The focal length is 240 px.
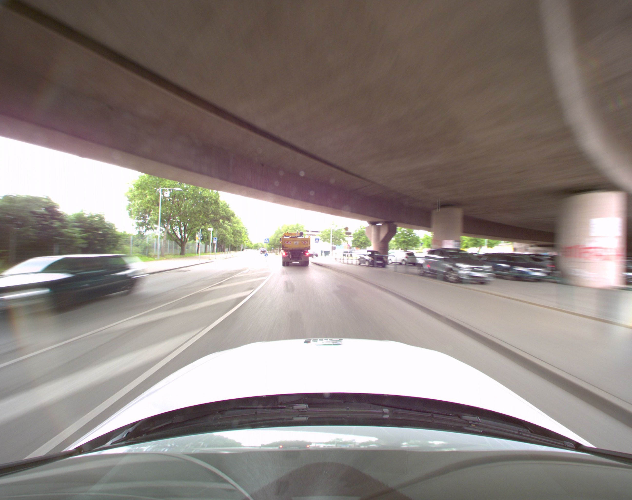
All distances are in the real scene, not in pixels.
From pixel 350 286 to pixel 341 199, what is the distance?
566 inches

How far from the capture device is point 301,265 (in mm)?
22007

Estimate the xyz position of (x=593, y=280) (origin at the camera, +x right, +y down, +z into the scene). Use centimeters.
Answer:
(1268, 148, 1097)

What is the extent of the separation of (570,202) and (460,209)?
19.1 ft

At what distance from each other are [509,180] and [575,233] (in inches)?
156

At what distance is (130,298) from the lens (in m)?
7.57

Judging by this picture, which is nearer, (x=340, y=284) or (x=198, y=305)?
(x=198, y=305)

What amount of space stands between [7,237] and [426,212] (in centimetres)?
3514

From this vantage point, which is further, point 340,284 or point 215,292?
point 340,284

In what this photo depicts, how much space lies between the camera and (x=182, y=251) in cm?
3797

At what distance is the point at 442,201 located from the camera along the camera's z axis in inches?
677

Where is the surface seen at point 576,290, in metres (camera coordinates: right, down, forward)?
(10.59, 1.72, 9.78)

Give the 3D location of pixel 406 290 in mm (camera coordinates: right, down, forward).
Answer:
(2823, 1359, 7767)

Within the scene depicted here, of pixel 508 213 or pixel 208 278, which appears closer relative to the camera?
pixel 208 278

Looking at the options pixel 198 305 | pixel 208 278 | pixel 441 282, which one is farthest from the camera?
pixel 208 278

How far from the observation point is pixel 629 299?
8375 millimetres

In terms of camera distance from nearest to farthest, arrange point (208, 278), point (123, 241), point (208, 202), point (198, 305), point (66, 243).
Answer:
point (198, 305) → point (208, 278) → point (66, 243) → point (123, 241) → point (208, 202)

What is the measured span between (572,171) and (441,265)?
6.53m

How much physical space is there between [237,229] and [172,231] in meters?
36.2

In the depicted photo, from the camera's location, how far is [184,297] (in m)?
7.77

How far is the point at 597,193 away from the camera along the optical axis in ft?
35.9

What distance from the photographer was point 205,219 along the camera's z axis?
42.6 metres

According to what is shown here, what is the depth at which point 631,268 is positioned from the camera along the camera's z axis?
44.2ft
